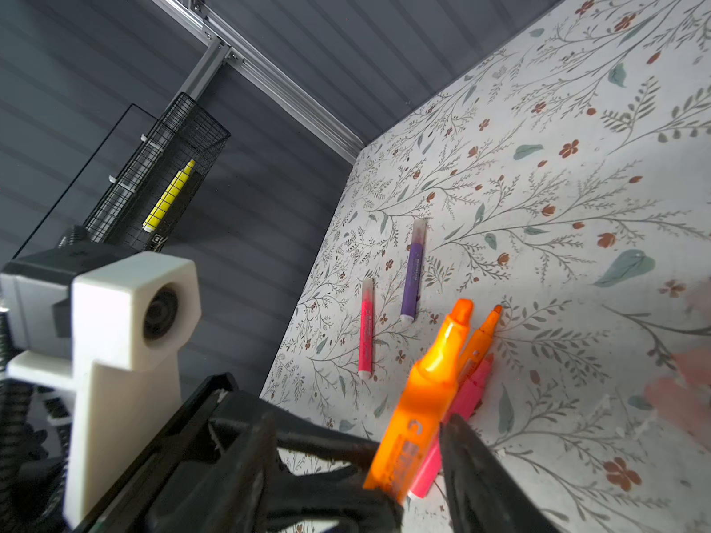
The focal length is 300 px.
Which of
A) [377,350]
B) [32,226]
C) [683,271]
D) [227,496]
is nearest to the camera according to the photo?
[227,496]

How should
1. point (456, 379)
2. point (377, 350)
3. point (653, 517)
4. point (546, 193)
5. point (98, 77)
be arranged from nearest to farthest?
point (456, 379)
point (653, 517)
point (546, 193)
point (377, 350)
point (98, 77)

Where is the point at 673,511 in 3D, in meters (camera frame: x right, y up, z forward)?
(0.148, -0.106, 0.137)

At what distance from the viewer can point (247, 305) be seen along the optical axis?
2.110 feet

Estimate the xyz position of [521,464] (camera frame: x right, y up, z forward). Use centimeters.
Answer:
(10.8, -12.0, 19.3)

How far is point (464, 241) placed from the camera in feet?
1.06

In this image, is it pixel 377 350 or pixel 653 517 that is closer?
pixel 653 517

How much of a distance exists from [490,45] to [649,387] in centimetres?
50.9

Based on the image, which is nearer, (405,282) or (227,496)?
(227,496)

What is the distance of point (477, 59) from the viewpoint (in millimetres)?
497

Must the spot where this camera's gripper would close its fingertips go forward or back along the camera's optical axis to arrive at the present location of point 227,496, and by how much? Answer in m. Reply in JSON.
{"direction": "back", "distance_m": 0.032}

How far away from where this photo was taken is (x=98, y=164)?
1.742ft

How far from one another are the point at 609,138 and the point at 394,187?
31.5 centimetres

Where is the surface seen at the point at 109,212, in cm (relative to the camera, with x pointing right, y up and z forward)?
(-42.8, 8.9, 52.8)

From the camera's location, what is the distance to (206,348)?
0.60 m

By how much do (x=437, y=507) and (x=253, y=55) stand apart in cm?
80.5

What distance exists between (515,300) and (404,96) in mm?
520

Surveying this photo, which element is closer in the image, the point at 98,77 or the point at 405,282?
the point at 405,282

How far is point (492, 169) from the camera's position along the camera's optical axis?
0.34 metres

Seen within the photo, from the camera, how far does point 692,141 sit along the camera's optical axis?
0.19m

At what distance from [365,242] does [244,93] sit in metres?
0.46

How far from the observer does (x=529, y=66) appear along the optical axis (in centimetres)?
36.1

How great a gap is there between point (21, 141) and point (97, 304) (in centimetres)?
64.2

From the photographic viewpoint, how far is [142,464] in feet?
0.38

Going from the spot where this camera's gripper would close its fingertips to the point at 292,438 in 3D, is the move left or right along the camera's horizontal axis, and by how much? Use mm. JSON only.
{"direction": "left", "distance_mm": 28}

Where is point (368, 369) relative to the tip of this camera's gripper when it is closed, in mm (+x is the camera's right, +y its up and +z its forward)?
(12, -63, 253)

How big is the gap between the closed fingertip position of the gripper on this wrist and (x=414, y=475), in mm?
26
